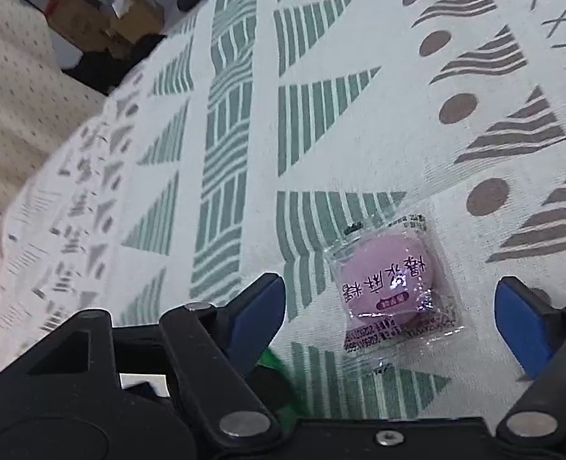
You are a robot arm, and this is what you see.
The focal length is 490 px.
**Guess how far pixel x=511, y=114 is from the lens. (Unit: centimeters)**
18.2

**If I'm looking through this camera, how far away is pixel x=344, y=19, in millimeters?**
289

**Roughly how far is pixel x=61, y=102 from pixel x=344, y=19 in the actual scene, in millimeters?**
798

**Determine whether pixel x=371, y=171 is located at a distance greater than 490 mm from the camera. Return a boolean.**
false

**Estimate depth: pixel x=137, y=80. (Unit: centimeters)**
52.6

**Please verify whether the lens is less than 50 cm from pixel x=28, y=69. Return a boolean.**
false

